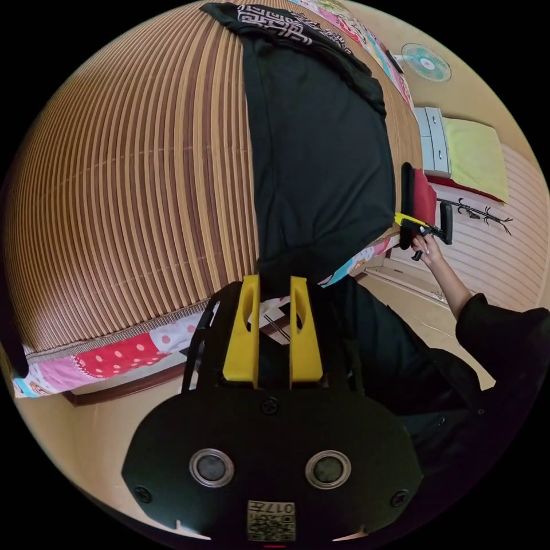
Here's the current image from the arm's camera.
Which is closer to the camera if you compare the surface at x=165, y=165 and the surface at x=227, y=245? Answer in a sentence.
Of the surface at x=165, y=165 and the surface at x=227, y=245, the camera is closer to the surface at x=165, y=165.
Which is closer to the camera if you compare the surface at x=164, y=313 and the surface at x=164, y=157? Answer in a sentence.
Of the surface at x=164, y=313 and the surface at x=164, y=157, the camera is closer to the surface at x=164, y=157.
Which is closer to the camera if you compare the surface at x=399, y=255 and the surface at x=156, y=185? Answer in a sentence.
Of the surface at x=399, y=255 and the surface at x=156, y=185, the camera is closer to the surface at x=156, y=185.
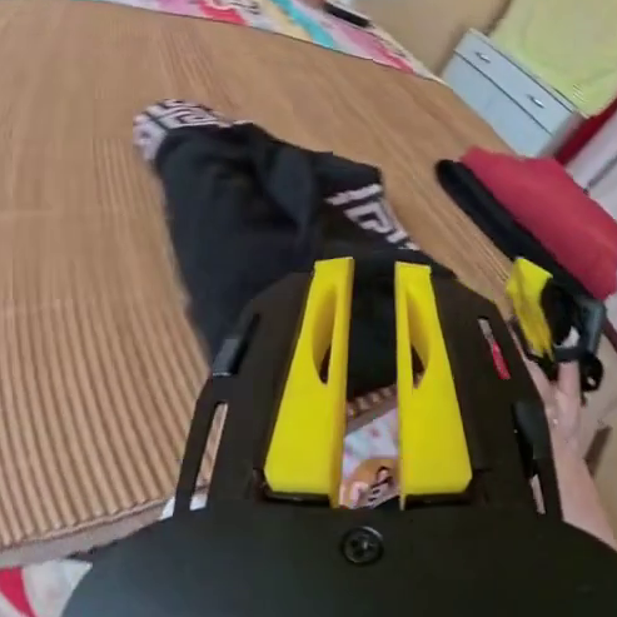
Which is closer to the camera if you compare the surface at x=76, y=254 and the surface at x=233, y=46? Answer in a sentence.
Of the surface at x=76, y=254 and the surface at x=233, y=46, the camera is closer to the surface at x=76, y=254.
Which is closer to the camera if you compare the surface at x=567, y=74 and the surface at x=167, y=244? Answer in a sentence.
Of the surface at x=567, y=74 and the surface at x=167, y=244, the camera is closer to the surface at x=167, y=244.
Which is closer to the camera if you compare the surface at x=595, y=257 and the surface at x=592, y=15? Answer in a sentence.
Of the surface at x=595, y=257 and the surface at x=592, y=15, the camera is closer to the surface at x=595, y=257.
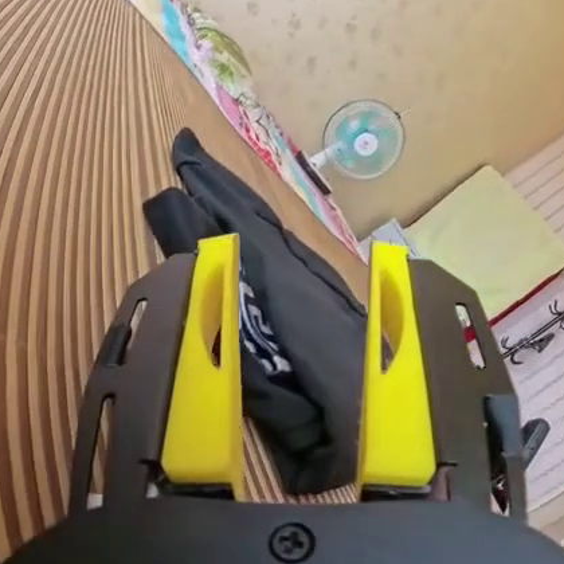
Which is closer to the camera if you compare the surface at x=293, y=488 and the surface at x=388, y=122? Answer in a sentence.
Of the surface at x=293, y=488 and the surface at x=388, y=122, the camera is closer to the surface at x=293, y=488.
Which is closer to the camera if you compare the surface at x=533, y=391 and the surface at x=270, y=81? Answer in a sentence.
Of the surface at x=533, y=391 and the surface at x=270, y=81, the camera is closer to the surface at x=270, y=81.
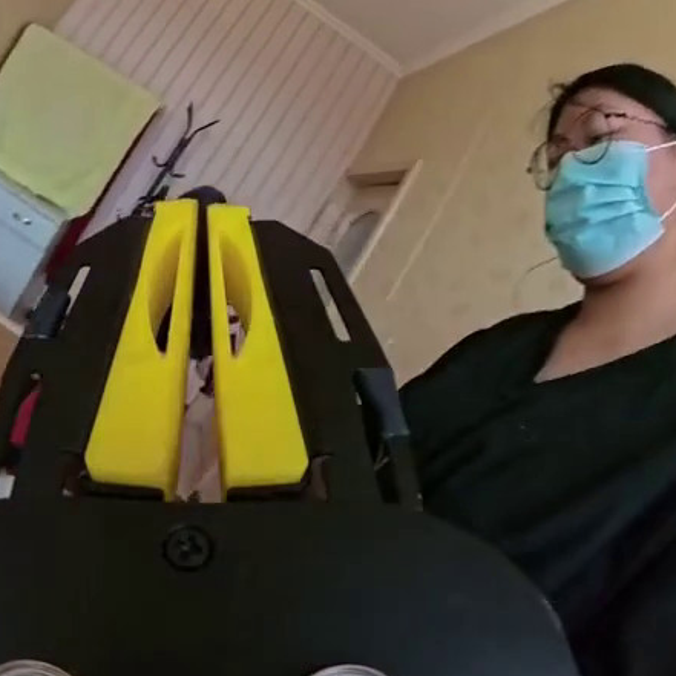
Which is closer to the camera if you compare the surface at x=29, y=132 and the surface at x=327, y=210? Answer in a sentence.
Of the surface at x=29, y=132 and the surface at x=327, y=210, the camera is closer to the surface at x=29, y=132.
